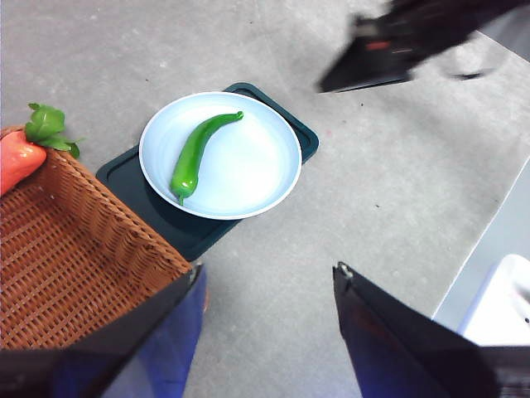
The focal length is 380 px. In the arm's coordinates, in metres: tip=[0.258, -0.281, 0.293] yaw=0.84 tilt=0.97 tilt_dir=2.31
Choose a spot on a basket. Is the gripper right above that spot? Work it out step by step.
Basket: at (74, 249)
Spot straight below the gripper: (230, 391)
Gap right in the picture: about -0.169 m
Gap up in the picture: about 0.127 m
Picture right, in the arm's axes = (cos(yaw), sin(yaw)) = (cos(0.84), sin(0.84)) = (0.667, 0.745)
Picture up, in the arm's axes = (-sin(yaw), cos(yaw)) = (-0.745, 0.667)
Move = gap right * picture right + gap up * picture up = -0.169 * (0.667, 0.745) + 0.127 * (-0.745, 0.667) = (-0.207, -0.041) m
Target = tip + move = (0.258, -0.281) + (-0.207, -0.041) = (0.051, -0.322) m
Distance to move = sqrt((-0.207)^2 + (-0.041)^2) = 0.211 m
Lined up (within 0.02 m)? 0.211 >= 0.02, so no
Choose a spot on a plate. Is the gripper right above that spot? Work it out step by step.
Plate: at (248, 174)
Spot straight below the gripper: (230, 391)
Gap right in the picture: about 0.009 m
Gap up in the picture: about 0.249 m
Picture right, in the arm's axes = (cos(yaw), sin(yaw)) = (cos(0.84), sin(0.84)) = (0.667, 0.745)
Picture up, in the arm's axes = (-sin(yaw), cos(yaw)) = (-0.745, 0.667)
Move = gap right * picture right + gap up * picture up = 0.009 * (0.667, 0.745) + 0.249 * (-0.745, 0.667) = (-0.180, 0.173) m
Target = tip + move = (0.258, -0.281) + (-0.180, 0.173) = (0.078, -0.108) m
Distance to move = sqrt((-0.180)^2 + 0.173^2) = 0.250 m
Lined up (within 0.02 m)? 0.250 >= 0.02, so no
